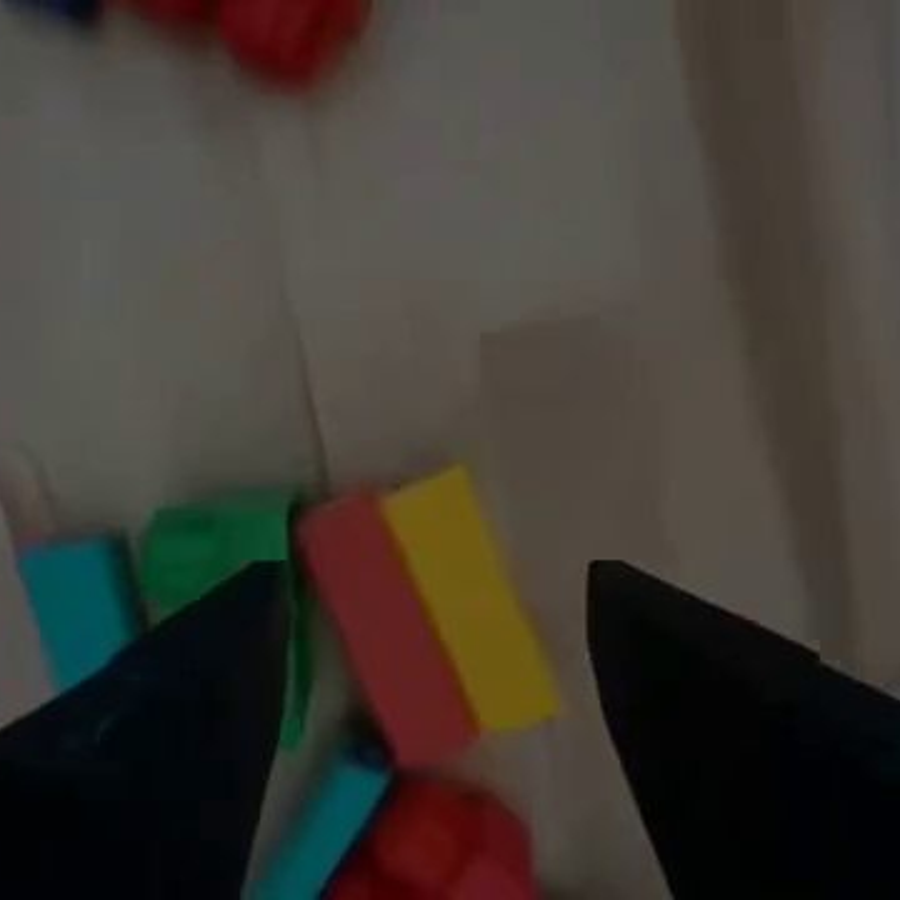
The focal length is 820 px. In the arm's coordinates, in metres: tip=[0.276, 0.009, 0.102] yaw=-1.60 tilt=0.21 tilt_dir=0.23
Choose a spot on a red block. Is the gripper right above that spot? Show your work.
Red block: at (396, 651)
Going straight down, the gripper lands at: (429, 455)
Gap right in the picture ≈ -0.010 m
Gap up in the picture ≈ -0.051 m
Picture right, in the arm's axes = (cos(yaw), sin(yaw)) = (cos(-1.60), sin(-1.60)) = (-0.029, -1.000)
Picture up, in the arm's axes = (-sin(yaw), cos(yaw)) = (1.000, -0.029)
Move = gap right · picture right + gap up · picture up = -0.010 · (-0.029, -1.000) + (-0.051) · (1.000, -0.029) = (-0.051, 0.011) m
New position = tip + move = (0.276, 0.009) + (-0.051, 0.011) = (0.225, 0.020) m
Distance to move = √((-0.051)² + 0.011²) = 0.052 m
Lined up (within 0.02 m)? 0.052 ≥ 0.02, so no
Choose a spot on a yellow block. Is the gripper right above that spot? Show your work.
Yellow block: at (436, 513)
Going straight down, the gripper lands at: (429, 455)
Gap right in the picture ≈ 0.001 m
Gap up in the picture ≈ -0.013 m
Picture right, in the arm's axes = (cos(yaw), sin(yaw)) = (cos(-1.60), sin(-1.60)) = (-0.029, -1.000)
Picture up, in the arm's axes = (-sin(yaw), cos(yaw)) = (1.000, -0.029)
Move = gap right · picture right + gap up · picture up = 0.001 · (-0.029, -1.000) + (-0.013) · (1.000, -0.029) = (-0.013, -0.001) m
New position = tip + move = (0.276, 0.009) + (-0.013, -0.001) = (0.263, 0.008) m
Distance to move = √((-0.013)² + (-0.001)²) = 0.013 m
Lined up (within 0.02 m)? 0.013 < 0.02, so yes
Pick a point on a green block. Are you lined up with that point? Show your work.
Green block: at (228, 533)
Going straight down, the gripper lands at: (429, 455)
Gap right in the picture ≈ -0.052 m
Gap up in the picture ≈ -0.017 m
Picture right, in the arm's axes = (cos(yaw), sin(yaw)) = (cos(-1.60), sin(-1.60)) = (-0.029, -1.000)
Picture up, in the arm's axes = (-sin(yaw), cos(yaw)) = (1.000, -0.029)
Move = gap right · picture right + gap up · picture up = -0.052 · (-0.029, -1.000) + (-0.017) · (1.000, -0.029) = (-0.015, 0.052) m
New position = tip + move = (0.276, 0.009) + (-0.015, 0.052) = (0.261, 0.061) m
Distance to move = √((-0.015)² + 0.052²) = 0.054 m
Lined up (within 0.02 m)? 0.054 ≥ 0.02, so no
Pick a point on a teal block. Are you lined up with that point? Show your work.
Teal block: at (73, 573)
Going straight down, the gripper lands at: (429, 455)
Gap right in the picture ≈ -0.095 m
Gap up in the picture ≈ -0.030 m
Picture right, in the arm's axes = (cos(yaw), sin(yaw)) = (cos(-1.60), sin(-1.60)) = (-0.029, -1.000)
Picture up, in the arm's axes = (-sin(yaw), cos(yaw)) = (1.000, -0.029)
Move = gap right · picture right + gap up · picture up = -0.095 · (-0.029, -1.000) + (-0.030) · (1.000, -0.029) = (-0.027, 0.096) m
New position = tip + move = (0.276, 0.009) + (-0.027, 0.096) = (0.249, 0.105) m
Distance to move = √((-0.027)² + 0.096²) = 0.100 m
Lined up (within 0.02 m)? 0.100 ≥ 0.02, so no
